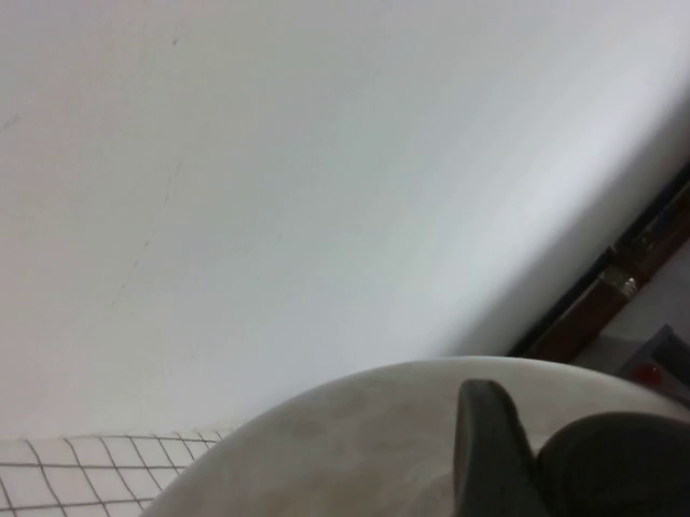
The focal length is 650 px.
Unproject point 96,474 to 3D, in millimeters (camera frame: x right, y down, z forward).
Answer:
(-272, 224, 735)

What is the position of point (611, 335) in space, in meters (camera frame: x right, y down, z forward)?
(0.927, 0.213, 2.257)

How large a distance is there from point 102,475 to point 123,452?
51 mm

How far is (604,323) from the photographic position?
2270 millimetres

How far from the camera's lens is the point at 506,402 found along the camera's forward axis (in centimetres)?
10.0

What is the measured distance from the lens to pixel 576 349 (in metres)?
2.321

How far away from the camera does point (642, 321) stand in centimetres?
219.8

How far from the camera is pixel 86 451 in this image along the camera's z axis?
0.752 metres

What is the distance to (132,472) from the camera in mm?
780

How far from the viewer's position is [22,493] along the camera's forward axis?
0.622 m

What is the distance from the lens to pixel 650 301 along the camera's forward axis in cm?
219.8

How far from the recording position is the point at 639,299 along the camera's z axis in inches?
87.41

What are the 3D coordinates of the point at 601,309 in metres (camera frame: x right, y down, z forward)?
(0.889, 0.124, 2.253)
